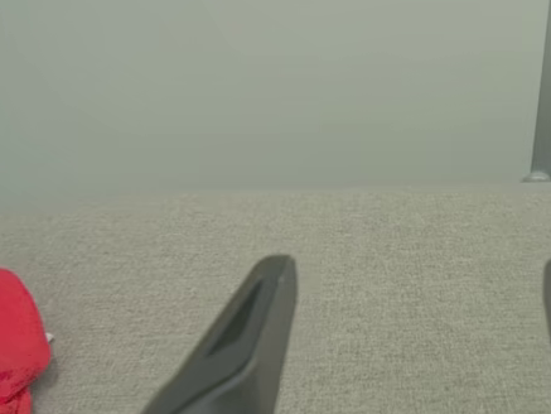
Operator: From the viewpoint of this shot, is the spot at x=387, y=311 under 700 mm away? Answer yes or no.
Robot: Yes.
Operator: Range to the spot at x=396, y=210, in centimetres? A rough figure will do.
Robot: The camera is 40 cm from the spot at x=396, y=210.
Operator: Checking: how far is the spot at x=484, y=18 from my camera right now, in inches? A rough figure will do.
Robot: I'd estimate 25 in.
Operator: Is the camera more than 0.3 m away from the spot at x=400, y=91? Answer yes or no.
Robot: Yes.
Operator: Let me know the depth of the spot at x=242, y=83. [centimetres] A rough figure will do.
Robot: Roughly 72 cm from the viewpoint.
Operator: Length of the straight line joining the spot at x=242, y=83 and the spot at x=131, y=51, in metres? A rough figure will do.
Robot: Roughly 0.12 m.
